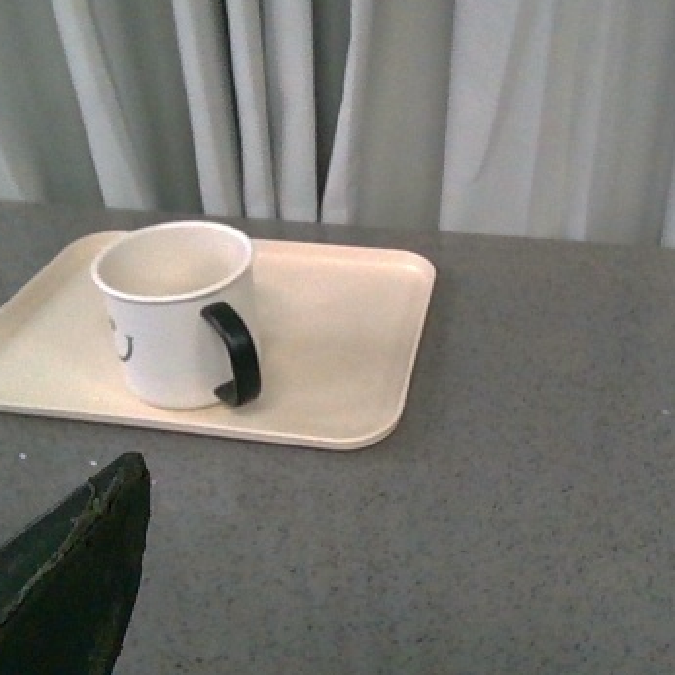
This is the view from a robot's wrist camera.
<question>Can I get the width of the mug, in inches? Leave out the unit.</question>
<answer>3.2</answer>
<question>What does the mug measure lengthwise, in inches? Leave out the unit.</question>
<answer>4.7</answer>
<question>The mug — depth, in inches? Leave out the unit.</question>
<answer>20.1</answer>
